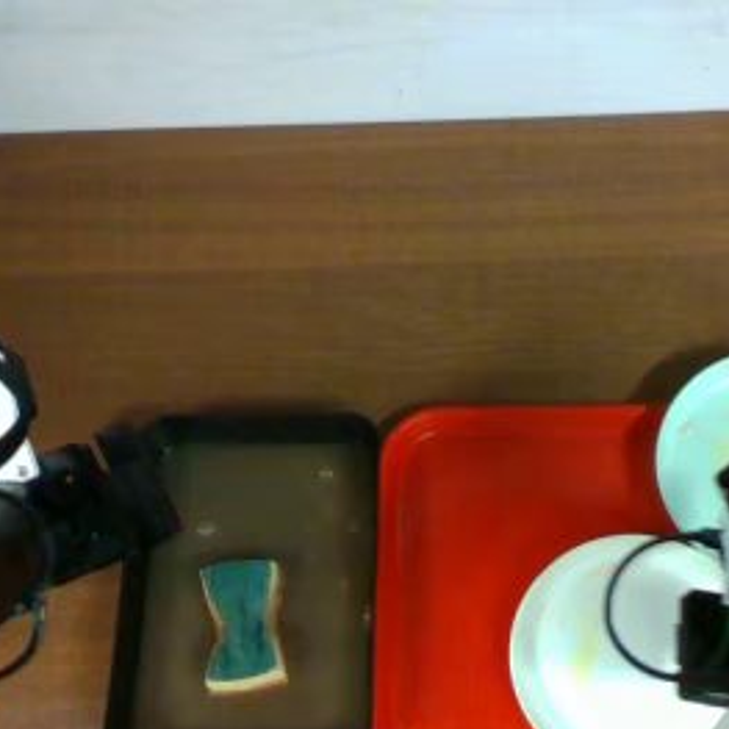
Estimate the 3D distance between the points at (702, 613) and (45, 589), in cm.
38.5
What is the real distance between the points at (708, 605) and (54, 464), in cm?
39.5
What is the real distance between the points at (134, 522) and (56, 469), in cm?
4.9
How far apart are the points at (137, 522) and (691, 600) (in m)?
0.337
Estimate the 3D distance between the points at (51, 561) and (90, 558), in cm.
3.2
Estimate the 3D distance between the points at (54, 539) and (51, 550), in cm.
0.7
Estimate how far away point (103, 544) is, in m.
0.652
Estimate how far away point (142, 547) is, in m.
0.673
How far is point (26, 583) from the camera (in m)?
0.593
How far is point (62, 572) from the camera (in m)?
0.654
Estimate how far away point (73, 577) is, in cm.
65.5
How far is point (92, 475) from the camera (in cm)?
64.7
